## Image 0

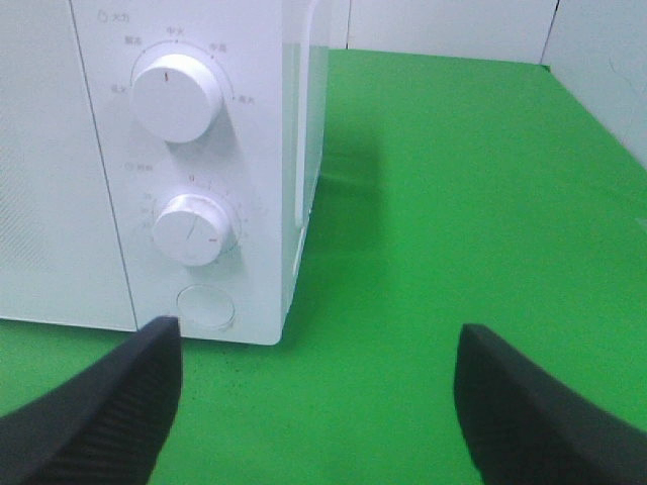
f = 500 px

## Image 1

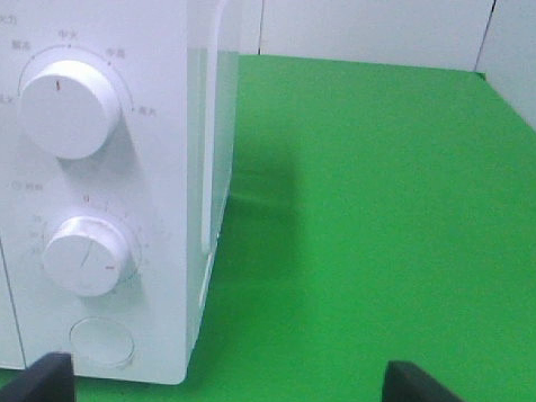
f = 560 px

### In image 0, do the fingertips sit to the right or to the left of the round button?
right

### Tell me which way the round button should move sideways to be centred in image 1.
right

